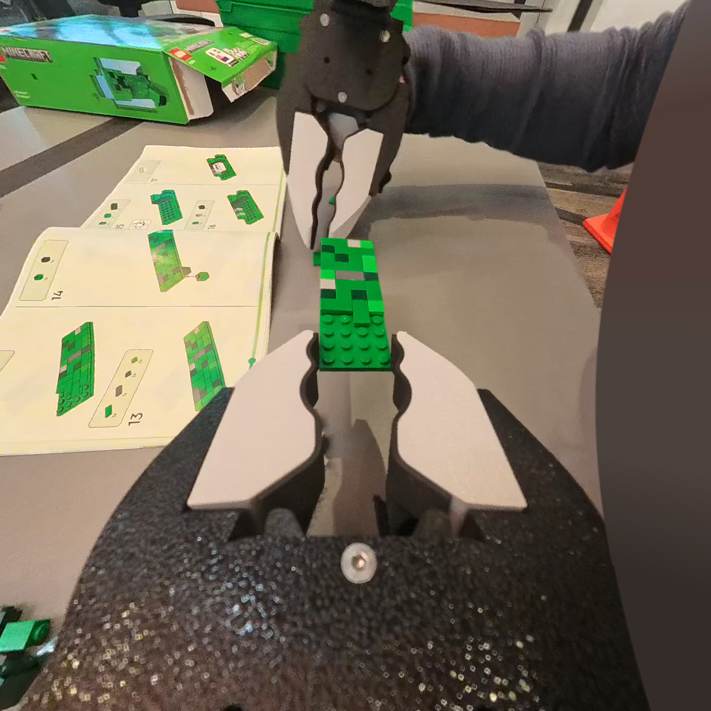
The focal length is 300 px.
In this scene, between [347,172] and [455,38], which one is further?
[455,38]

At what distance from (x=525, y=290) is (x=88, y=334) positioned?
0.330m

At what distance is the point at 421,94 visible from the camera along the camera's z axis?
26.0 centimetres

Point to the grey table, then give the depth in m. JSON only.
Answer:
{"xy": [481, 307], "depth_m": 0.239}

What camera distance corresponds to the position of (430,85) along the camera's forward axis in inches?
10.02

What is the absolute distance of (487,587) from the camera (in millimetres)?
47

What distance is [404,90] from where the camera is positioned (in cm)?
20.8

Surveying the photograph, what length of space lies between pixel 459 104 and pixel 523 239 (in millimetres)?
137

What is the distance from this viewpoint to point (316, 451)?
0.073 m

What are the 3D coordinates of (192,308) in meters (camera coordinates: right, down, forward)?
(-0.118, -0.034, 0.215)

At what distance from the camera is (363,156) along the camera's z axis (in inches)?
8.72

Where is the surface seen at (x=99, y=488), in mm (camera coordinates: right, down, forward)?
(-127, 66, 148)

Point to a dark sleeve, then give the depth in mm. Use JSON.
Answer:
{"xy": [519, 96], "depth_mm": 261}

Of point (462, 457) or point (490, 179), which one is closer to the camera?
point (462, 457)

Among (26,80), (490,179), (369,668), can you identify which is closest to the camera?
(369,668)

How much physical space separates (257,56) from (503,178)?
0.413 meters

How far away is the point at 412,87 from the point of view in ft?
0.815

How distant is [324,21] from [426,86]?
10.2 cm

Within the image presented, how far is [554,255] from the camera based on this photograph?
0.940 ft
